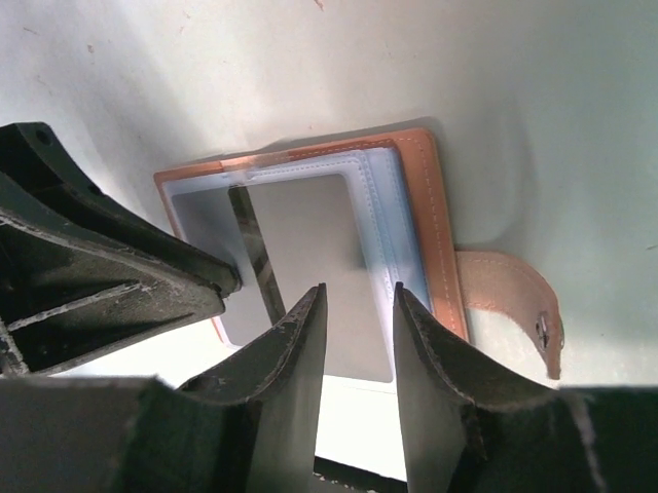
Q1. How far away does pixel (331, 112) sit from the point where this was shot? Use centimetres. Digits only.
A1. 15.3

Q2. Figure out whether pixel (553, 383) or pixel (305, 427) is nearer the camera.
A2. pixel (305, 427)

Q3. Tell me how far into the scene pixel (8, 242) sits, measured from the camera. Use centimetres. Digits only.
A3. 18.3

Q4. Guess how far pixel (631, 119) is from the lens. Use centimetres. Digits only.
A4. 9.9

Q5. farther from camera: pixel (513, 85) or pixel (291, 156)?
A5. pixel (291, 156)

